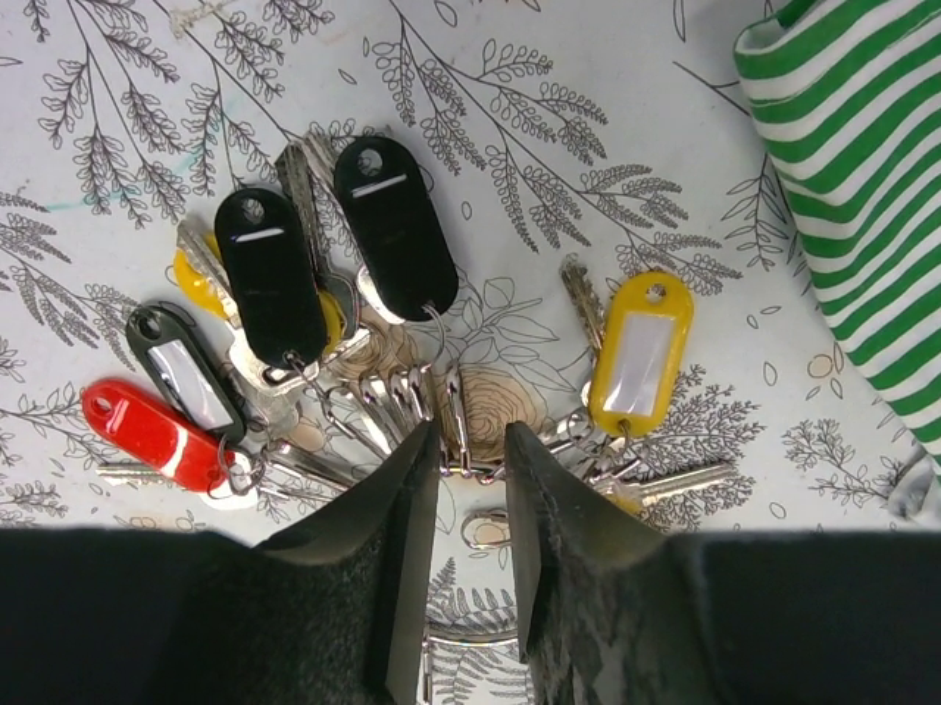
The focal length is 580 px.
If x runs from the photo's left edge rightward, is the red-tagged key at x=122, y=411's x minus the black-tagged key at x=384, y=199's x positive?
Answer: no
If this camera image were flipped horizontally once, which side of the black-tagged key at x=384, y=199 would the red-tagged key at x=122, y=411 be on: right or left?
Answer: right
